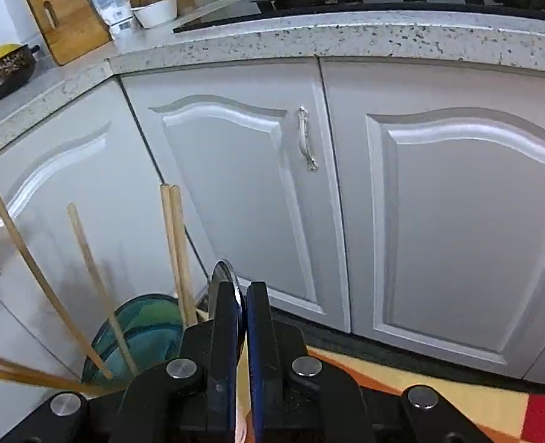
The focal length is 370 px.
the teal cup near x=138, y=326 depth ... 11.4 inches
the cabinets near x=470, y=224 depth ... 19.7 inches
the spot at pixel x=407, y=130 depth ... 18.3 inches
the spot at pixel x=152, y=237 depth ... 34.5 inches
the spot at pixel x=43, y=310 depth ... 25.4 inches
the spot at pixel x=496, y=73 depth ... 13.5 inches
